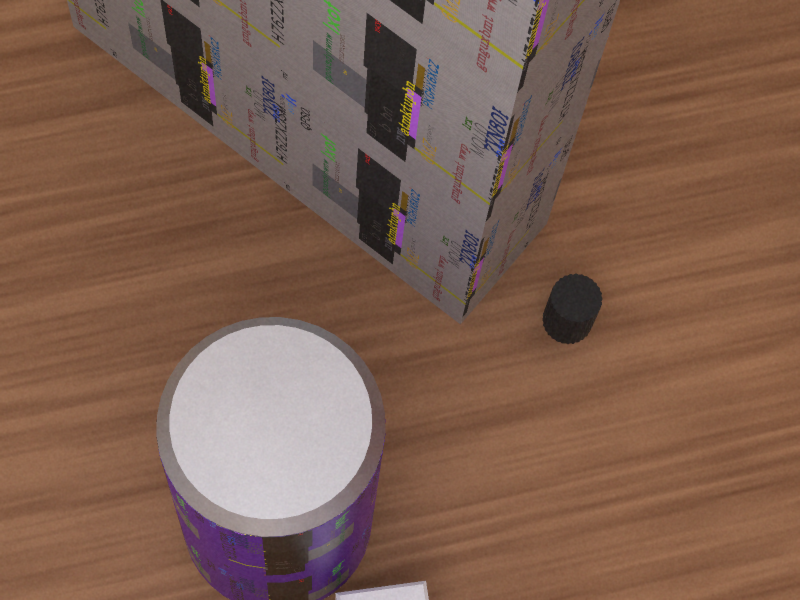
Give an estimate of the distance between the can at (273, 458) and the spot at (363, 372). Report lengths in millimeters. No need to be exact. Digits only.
37

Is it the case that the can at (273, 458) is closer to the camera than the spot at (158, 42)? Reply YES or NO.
YES

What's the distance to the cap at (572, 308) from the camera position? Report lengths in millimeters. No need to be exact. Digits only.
611

